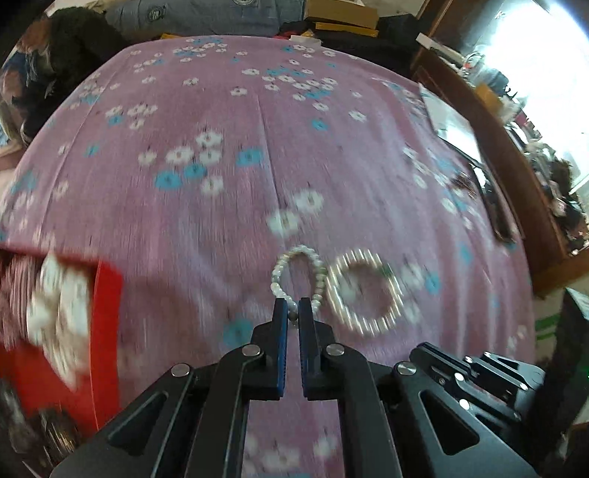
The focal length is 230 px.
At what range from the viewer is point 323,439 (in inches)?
4.76

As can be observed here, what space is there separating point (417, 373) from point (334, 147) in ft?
0.77

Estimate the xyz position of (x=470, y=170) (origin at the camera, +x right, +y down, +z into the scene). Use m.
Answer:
(0.330, -0.131, 0.323)

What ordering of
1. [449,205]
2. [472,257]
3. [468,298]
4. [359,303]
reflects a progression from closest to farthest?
[359,303], [468,298], [472,257], [449,205]

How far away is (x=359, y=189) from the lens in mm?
223

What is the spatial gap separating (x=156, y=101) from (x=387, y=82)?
1.420 feet

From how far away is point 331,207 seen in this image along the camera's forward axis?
8.10 inches

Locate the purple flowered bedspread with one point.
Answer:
(258, 146)

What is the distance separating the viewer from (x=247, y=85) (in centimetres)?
26.3

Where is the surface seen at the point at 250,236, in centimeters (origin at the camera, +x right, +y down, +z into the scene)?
(-3.4, -0.2, 17.6)

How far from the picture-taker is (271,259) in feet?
0.57

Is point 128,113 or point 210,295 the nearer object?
point 210,295

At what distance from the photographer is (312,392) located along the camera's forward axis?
0.07m

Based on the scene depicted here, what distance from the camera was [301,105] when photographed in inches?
10.42

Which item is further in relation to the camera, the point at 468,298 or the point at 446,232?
the point at 446,232

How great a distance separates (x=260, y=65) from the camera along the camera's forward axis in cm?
29.8

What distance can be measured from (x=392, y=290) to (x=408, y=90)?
1.545 ft

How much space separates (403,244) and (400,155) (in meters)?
0.14
